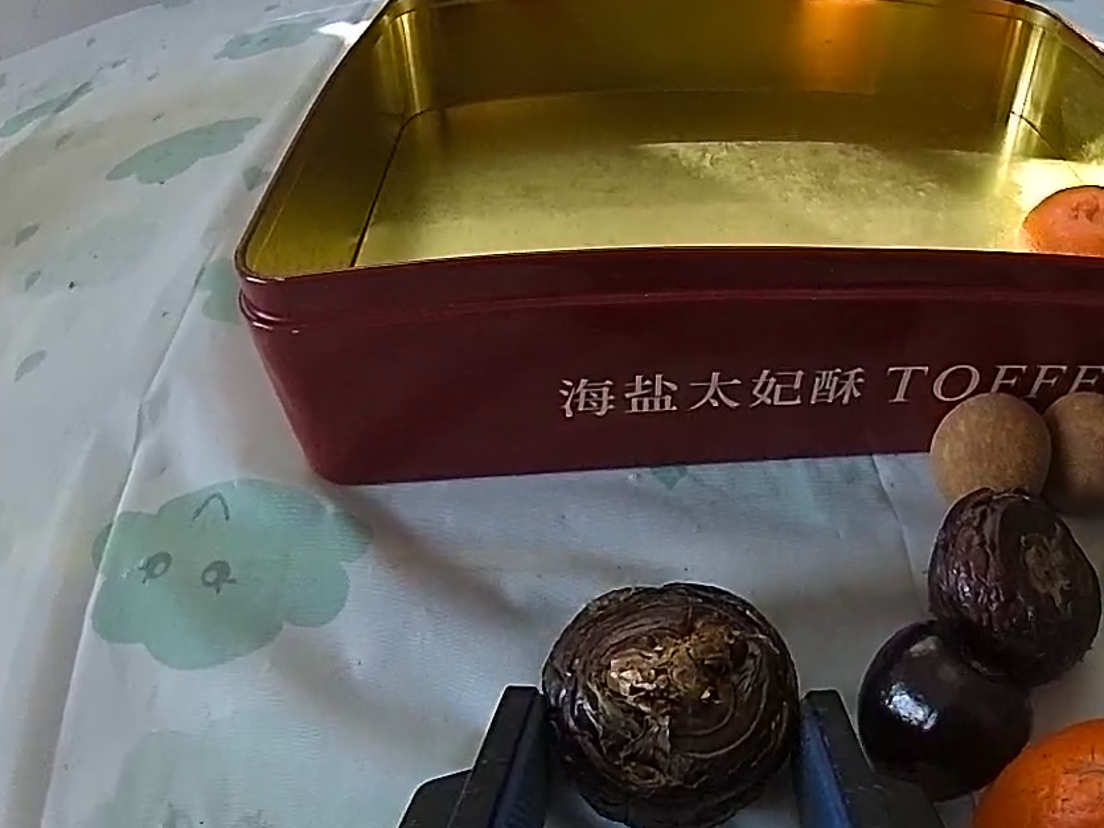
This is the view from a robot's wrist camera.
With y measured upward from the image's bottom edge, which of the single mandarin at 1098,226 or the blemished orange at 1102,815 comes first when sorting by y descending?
The single mandarin.
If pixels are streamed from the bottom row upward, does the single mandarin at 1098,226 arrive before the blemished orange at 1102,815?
No.
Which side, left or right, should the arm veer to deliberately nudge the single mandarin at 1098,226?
Right.
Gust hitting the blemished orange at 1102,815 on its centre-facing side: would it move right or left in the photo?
Right.
